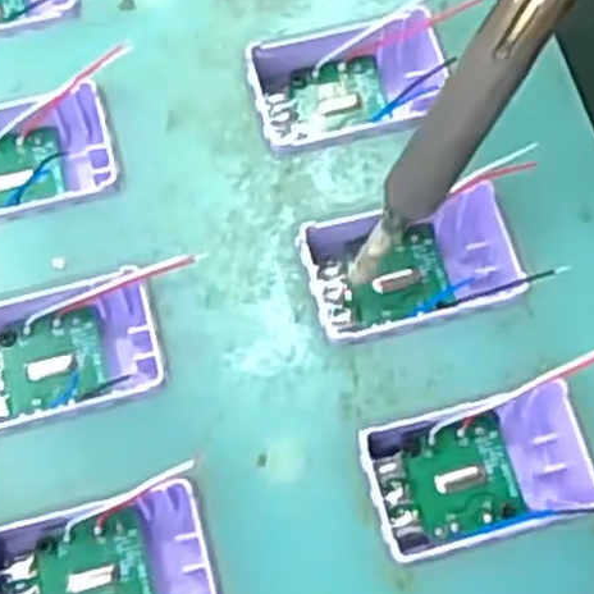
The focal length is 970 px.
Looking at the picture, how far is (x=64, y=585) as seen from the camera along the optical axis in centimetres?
13.7

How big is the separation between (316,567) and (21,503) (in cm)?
4.2

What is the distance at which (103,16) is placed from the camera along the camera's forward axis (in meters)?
0.158

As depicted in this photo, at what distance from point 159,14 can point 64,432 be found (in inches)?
2.76

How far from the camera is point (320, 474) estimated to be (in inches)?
5.38

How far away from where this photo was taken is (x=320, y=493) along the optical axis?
136 mm

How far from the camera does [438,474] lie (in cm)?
14.5

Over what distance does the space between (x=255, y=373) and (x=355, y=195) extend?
1.26 inches

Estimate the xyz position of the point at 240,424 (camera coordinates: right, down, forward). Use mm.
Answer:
(-8, 18, 138)

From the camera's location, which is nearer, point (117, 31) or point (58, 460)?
point (58, 460)

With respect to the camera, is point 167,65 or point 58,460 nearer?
point 58,460

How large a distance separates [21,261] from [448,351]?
65 millimetres

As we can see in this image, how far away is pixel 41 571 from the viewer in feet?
0.452

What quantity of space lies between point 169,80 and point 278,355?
0.049 m

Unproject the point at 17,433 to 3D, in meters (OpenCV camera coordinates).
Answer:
(-0.039, 0.019, 0.136)

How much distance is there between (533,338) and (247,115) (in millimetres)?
56

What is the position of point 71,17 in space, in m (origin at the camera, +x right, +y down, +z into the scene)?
(-0.037, -0.046, 0.157)

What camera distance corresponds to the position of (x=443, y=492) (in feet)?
0.473

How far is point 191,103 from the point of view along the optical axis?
0.154 m

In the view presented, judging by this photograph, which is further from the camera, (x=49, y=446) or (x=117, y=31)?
(x=117, y=31)

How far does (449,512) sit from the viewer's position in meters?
0.143
